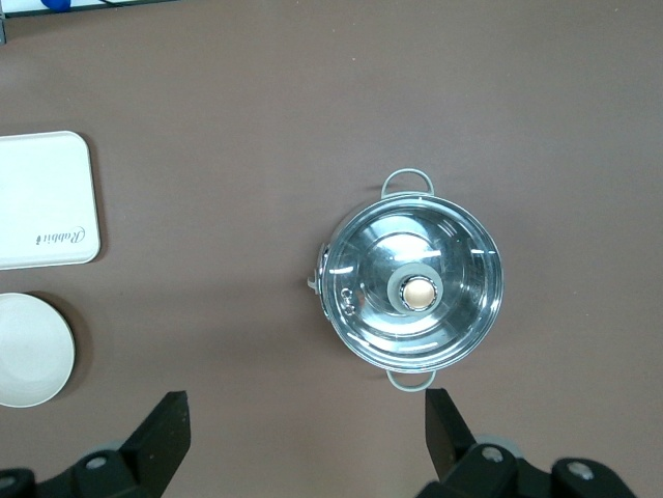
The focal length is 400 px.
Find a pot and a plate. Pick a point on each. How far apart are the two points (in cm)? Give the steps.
Pot: pixel (408, 284), depth ~ 48.9 cm
Plate: pixel (37, 352), depth ~ 69.1 cm
Offset in the image plane ~ 62.2 cm
Depth offset = 69.1 - 48.9 = 20.2 cm
Straight-line distance = sqrt(offset in the image plane**2 + depth offset**2) = sqrt(62.2**2 + 20.2**2) = 65.4 cm
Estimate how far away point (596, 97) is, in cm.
63.0
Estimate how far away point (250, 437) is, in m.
0.699
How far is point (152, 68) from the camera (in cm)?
64.8
